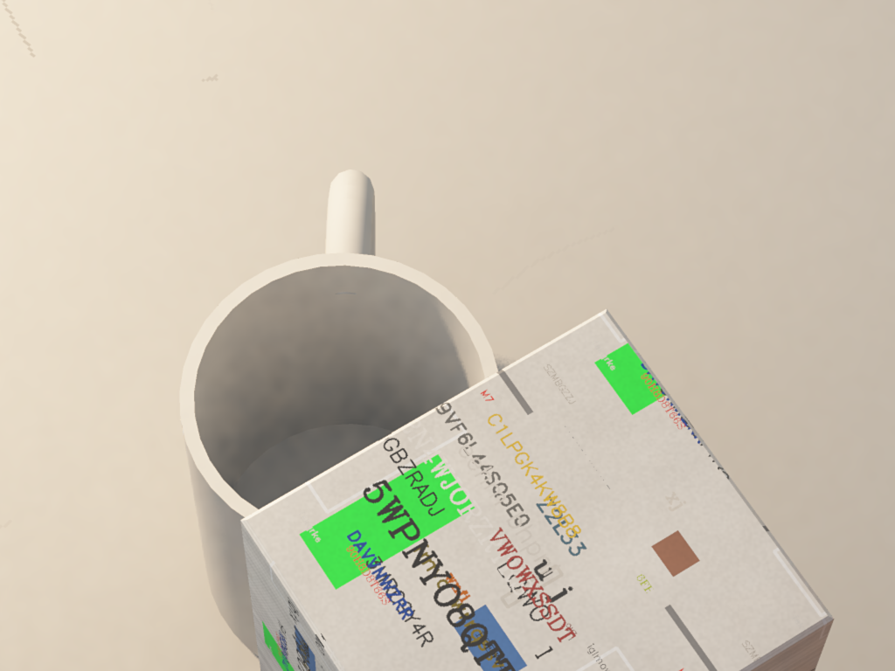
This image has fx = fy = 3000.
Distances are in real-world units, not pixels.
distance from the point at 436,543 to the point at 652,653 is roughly thirty-nine millimetres
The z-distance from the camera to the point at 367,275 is six hundred thirty-eight millimetres.
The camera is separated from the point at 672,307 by seven hundred twenty-eight millimetres.
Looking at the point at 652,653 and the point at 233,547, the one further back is the point at 233,547.
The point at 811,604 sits four hundred eighty-three millimetres from the camera.
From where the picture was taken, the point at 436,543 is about four hundred eighty-seven millimetres away.
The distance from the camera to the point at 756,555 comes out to four hundred eighty-seven millimetres.
